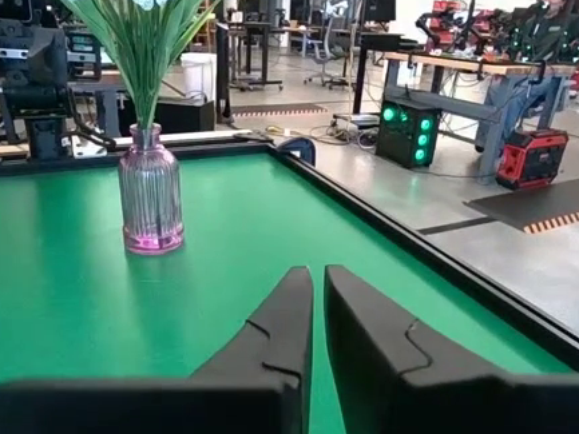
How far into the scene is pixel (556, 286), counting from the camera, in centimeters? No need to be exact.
213
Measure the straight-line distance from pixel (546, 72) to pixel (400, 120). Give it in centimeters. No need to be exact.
107
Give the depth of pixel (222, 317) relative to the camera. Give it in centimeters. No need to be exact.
37
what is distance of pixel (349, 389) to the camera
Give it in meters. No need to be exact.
0.08
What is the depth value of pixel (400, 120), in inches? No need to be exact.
141
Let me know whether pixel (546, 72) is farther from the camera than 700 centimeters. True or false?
false
